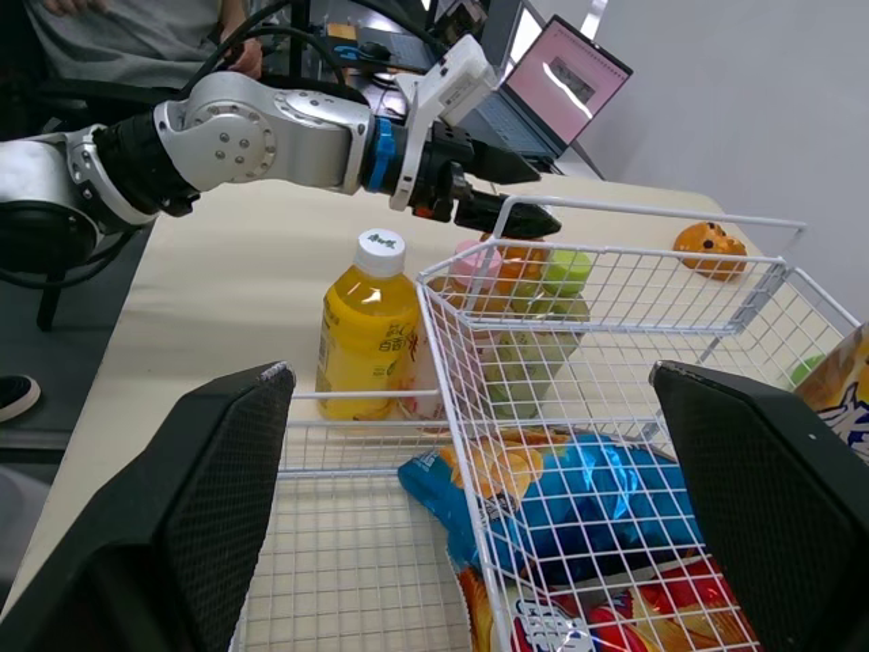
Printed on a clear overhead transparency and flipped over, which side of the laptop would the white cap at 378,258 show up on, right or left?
right
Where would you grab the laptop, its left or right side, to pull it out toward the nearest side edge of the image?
right
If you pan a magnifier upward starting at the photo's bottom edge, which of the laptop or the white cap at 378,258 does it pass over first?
the white cap
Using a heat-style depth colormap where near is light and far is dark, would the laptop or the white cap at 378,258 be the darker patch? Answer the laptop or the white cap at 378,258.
the laptop
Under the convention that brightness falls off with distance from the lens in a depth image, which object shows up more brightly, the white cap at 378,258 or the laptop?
the white cap
